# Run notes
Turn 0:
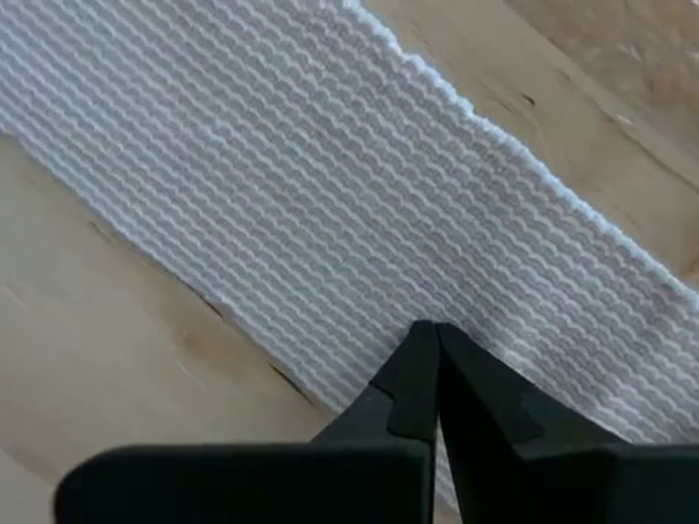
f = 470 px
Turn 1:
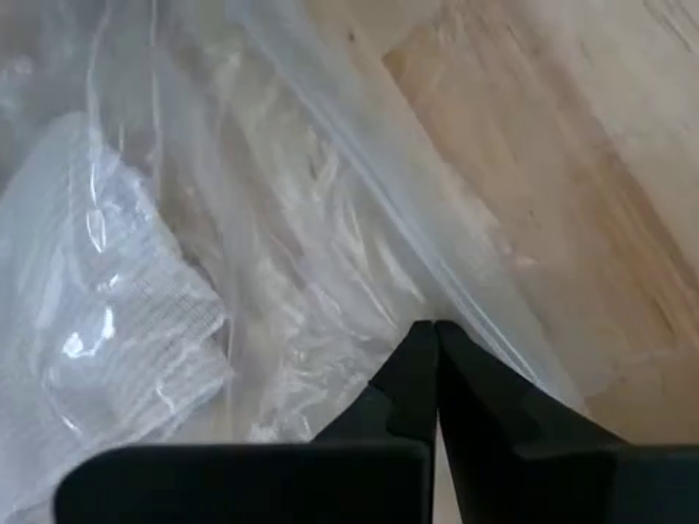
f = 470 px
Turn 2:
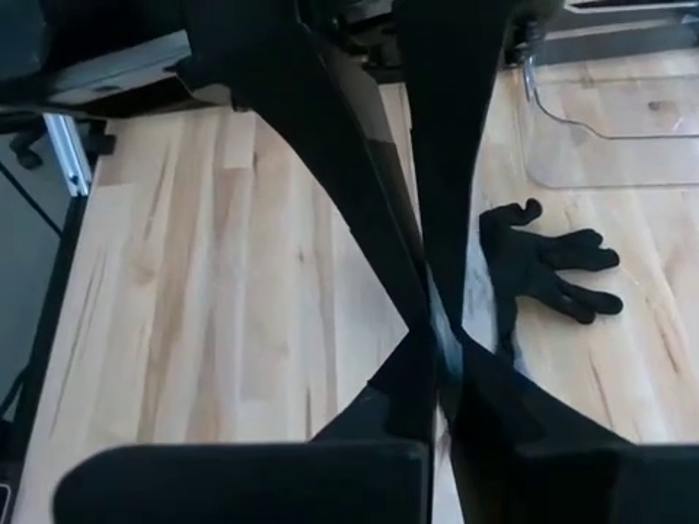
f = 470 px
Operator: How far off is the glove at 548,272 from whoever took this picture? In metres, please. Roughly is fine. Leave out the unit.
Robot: 0.38
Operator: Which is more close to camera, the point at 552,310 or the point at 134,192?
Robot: point at 552,310
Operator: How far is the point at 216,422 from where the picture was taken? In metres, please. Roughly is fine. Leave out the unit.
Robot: 0.42
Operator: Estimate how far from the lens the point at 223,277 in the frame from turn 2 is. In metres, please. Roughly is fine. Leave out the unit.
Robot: 0.48
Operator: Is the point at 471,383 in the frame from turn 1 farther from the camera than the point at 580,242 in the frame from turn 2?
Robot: No.
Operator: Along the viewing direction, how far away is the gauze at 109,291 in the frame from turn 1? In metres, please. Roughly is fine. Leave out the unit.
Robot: 0.13
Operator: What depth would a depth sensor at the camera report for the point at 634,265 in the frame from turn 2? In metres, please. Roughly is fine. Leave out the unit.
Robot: 0.41
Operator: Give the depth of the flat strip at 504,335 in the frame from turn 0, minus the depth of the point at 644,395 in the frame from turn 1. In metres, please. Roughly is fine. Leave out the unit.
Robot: 0.03
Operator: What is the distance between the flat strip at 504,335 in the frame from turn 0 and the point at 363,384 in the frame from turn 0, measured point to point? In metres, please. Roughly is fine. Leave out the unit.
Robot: 0.03
